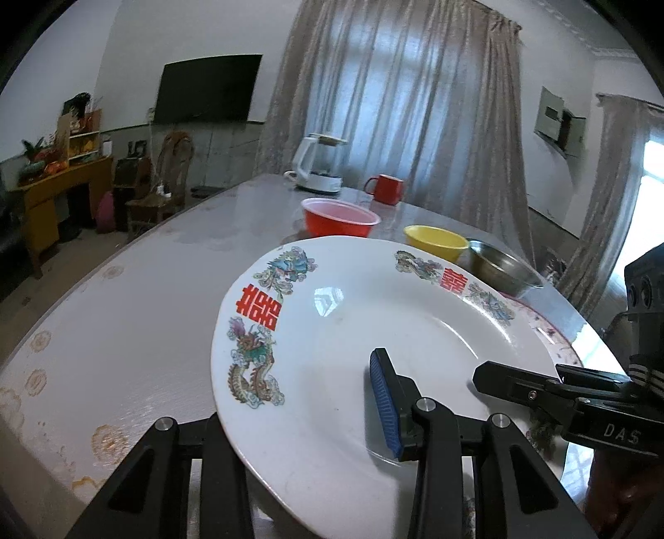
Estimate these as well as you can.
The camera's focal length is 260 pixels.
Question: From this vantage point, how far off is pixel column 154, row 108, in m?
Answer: 1.484

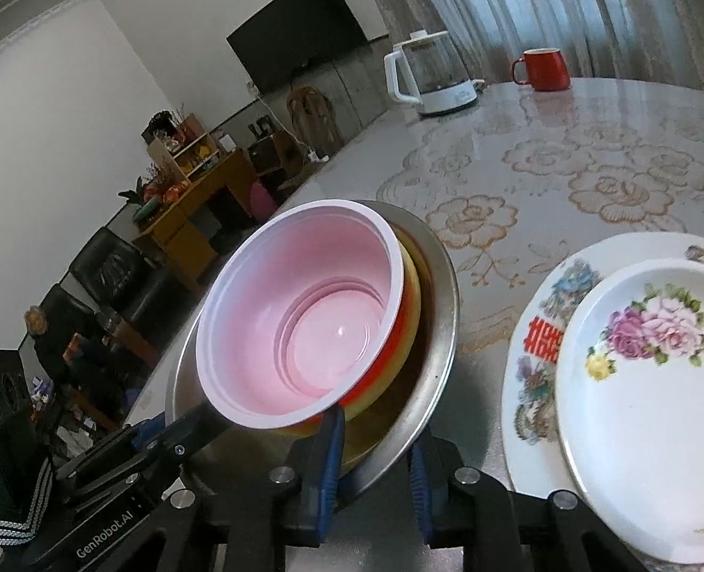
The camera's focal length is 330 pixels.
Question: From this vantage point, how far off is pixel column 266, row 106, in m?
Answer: 2.309

